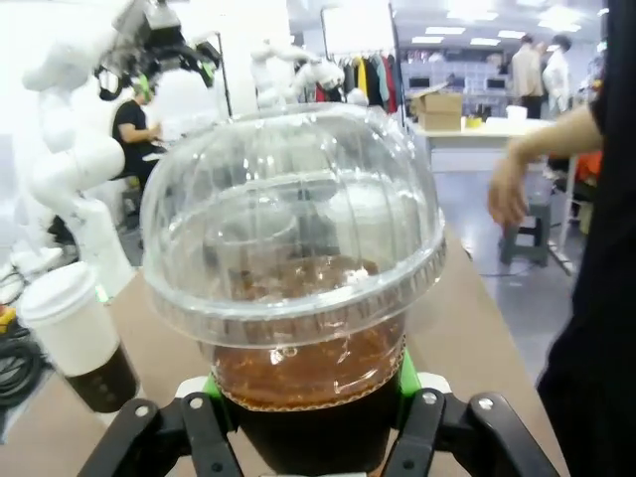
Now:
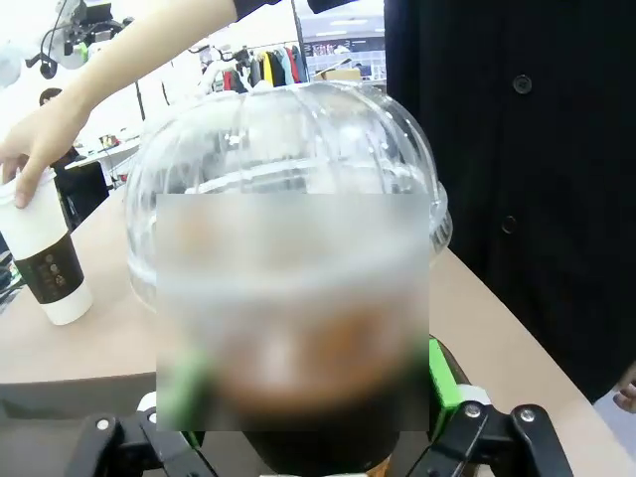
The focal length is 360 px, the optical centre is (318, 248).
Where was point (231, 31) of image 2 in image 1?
[327, 32]
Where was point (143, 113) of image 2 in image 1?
[229, 111]
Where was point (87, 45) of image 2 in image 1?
[150, 76]
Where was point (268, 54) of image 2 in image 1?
[364, 60]
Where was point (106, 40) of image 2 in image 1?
[175, 70]
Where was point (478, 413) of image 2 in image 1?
on the gripper
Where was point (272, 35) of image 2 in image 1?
[367, 38]
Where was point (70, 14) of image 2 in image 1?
[132, 32]
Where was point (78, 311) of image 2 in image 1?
hidden
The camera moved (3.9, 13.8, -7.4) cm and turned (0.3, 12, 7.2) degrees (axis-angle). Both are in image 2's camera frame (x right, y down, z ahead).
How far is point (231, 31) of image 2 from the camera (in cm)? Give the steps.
In image 1: (327, 32)
Lens distortion: too large to triangulate
Estimated depth ≈ 415.2 cm
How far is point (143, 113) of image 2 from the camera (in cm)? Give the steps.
In image 1: (229, 111)
Lens distortion: too large to triangulate
Estimated depth ≈ 236.7 cm
